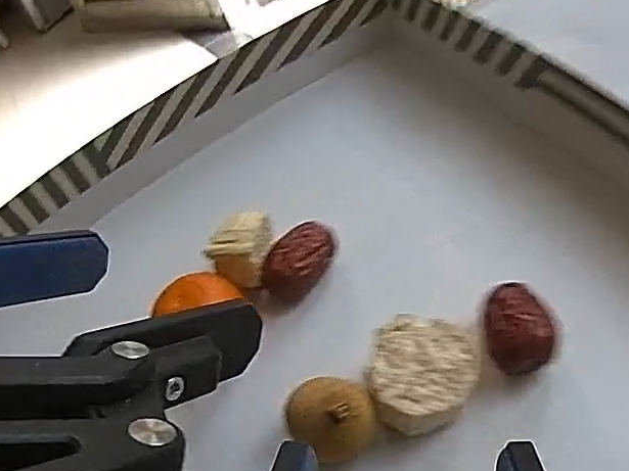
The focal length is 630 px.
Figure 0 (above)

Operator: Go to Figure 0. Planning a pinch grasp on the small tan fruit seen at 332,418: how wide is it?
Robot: 0.02 meters.
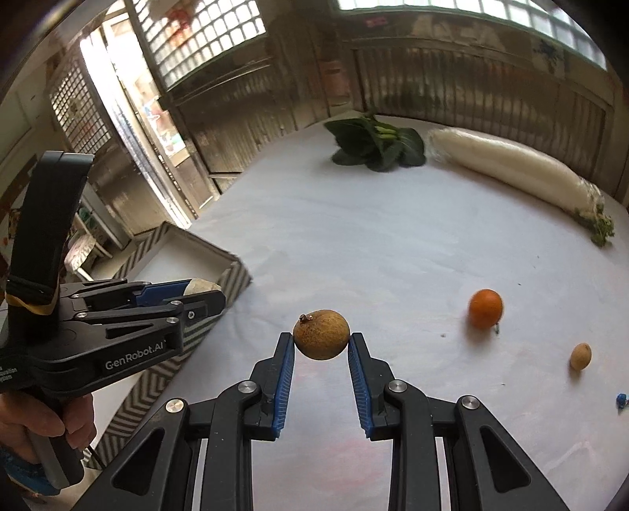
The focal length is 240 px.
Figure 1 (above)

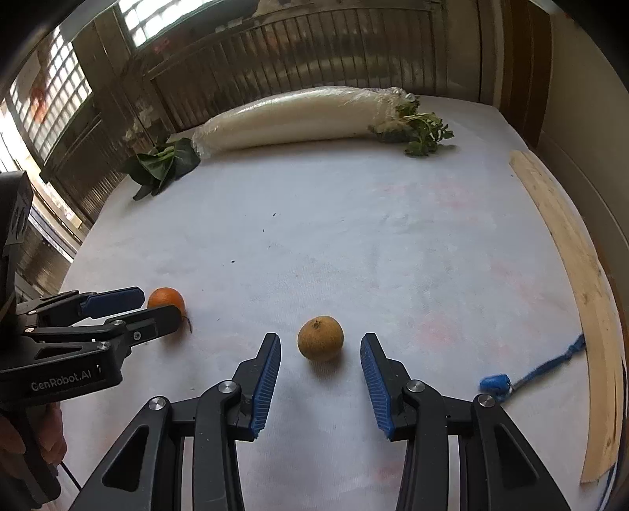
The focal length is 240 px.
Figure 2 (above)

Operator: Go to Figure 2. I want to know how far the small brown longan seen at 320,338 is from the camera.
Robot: 0.12 meters.
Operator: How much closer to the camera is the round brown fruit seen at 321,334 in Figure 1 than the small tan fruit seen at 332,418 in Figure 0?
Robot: 0.05 meters.
